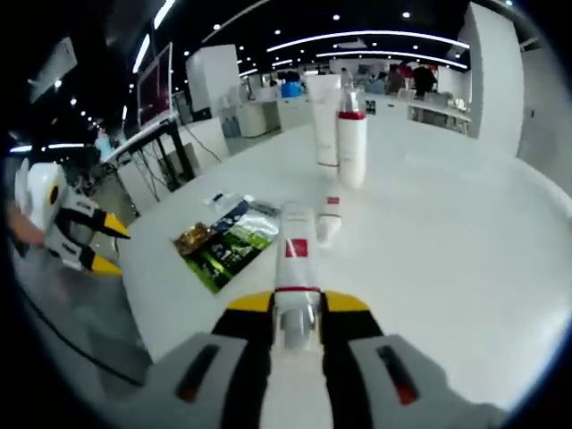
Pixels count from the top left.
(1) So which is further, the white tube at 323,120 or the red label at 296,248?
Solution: The white tube
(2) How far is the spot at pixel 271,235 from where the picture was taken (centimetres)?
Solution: 23.7 cm
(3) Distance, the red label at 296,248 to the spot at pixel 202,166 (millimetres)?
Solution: 1998 mm
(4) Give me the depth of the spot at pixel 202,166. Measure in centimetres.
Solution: 177.7 cm
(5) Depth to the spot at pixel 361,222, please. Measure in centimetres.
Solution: 23.9 cm
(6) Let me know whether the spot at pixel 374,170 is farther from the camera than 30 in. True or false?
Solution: False
